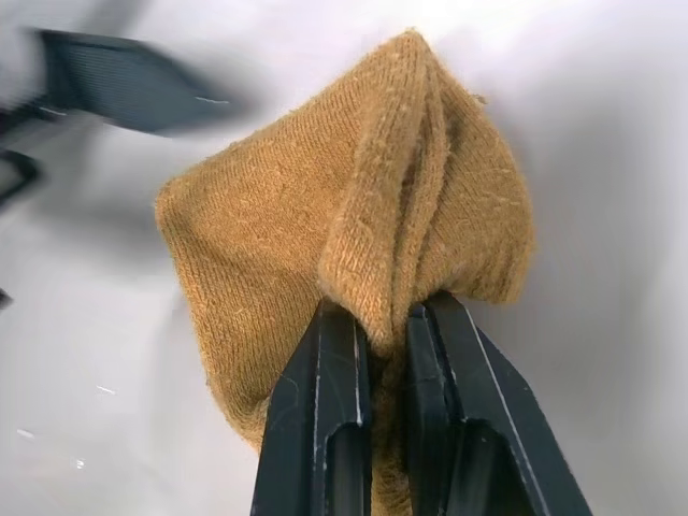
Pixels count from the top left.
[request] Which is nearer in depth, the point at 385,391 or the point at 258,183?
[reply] point at 385,391
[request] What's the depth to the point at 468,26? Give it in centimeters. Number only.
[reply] 13.2
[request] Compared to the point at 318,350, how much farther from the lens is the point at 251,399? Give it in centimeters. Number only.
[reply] 2.6
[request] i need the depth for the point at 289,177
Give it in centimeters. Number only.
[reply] 9.9
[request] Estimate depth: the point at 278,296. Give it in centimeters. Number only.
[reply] 9.7
